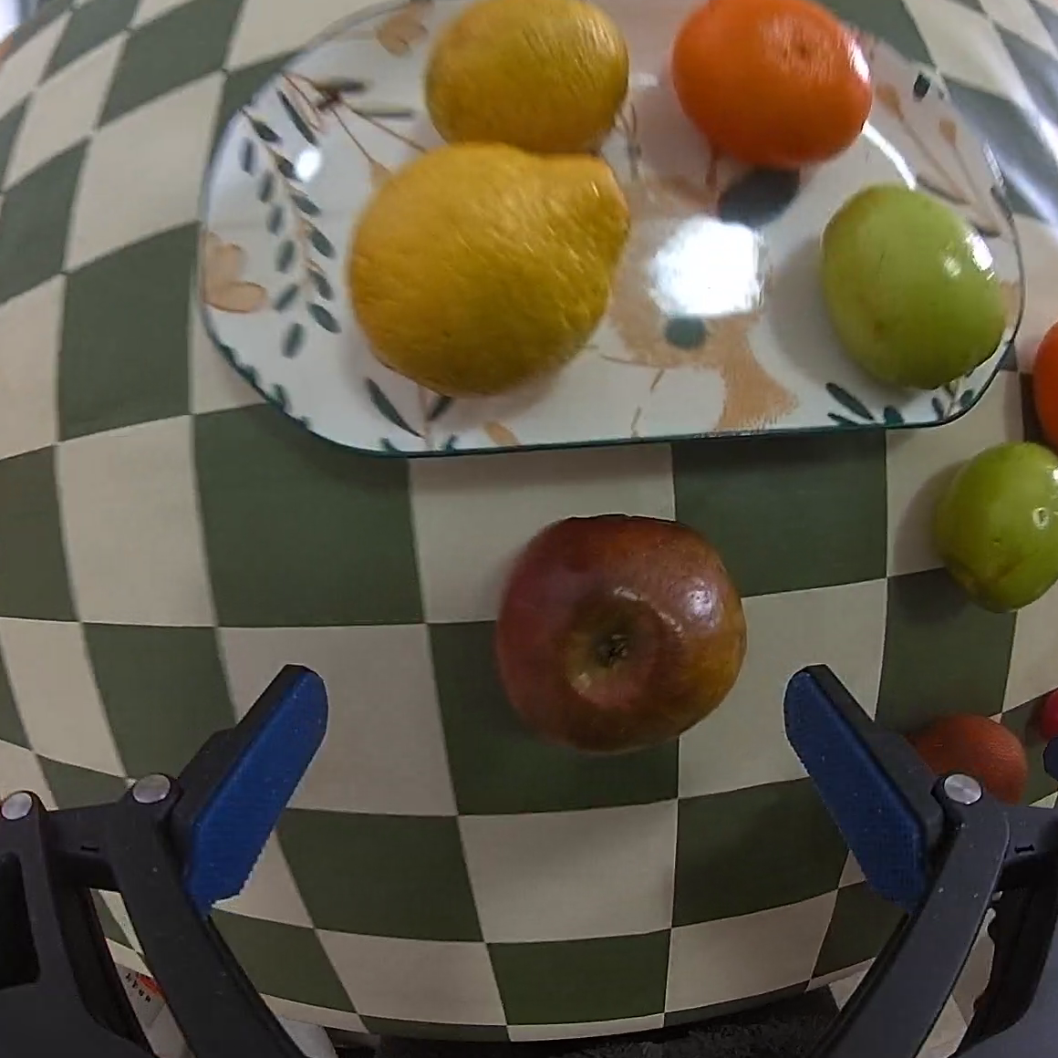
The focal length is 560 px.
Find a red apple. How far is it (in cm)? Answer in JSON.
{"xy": [620, 620], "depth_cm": 11.5}
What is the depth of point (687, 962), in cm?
18.5
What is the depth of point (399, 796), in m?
0.173
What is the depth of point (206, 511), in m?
0.163
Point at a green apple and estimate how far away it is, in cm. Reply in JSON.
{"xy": [909, 283], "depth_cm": 11.0}
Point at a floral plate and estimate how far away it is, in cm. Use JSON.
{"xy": [717, 337], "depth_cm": 15.3}
